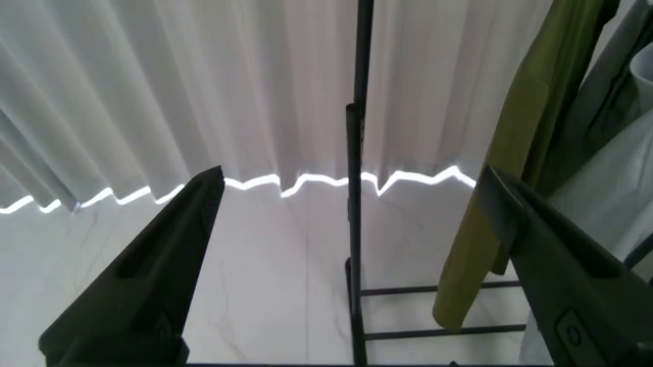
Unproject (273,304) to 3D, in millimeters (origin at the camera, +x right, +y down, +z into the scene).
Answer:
(-106, 261, 719)

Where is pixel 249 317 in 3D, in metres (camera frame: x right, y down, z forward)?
(-0.156, 0.283, 0.701)

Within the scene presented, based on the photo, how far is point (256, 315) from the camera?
704 millimetres

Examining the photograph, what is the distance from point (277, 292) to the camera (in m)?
0.737

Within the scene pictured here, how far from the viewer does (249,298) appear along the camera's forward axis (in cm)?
73.2

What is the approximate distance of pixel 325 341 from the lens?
0.663m

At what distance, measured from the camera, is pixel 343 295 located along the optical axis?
0.729 metres

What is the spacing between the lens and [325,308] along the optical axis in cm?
70.7

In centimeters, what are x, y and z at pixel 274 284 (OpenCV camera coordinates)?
(-10.8, 22.7, 74.9)

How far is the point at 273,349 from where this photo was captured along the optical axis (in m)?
0.657

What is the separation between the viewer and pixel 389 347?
673 millimetres

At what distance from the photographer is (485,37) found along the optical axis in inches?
26.66
